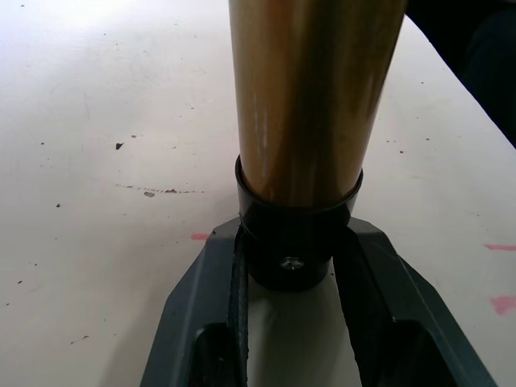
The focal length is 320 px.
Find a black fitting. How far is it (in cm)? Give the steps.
Pixel: (289, 242)
Opposite edges: (241, 221), (342, 234)
Size in pixels = √((342 − 241)² + (234 − 221)²) = 102 px
Real size ≈ 2.5 cm
Depth = focal length × real size ÷ size in pixels = 320 × 2.5 ÷ 102 = 7.8 cm
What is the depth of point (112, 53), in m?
0.181
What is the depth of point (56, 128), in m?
0.135
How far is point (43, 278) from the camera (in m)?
0.089
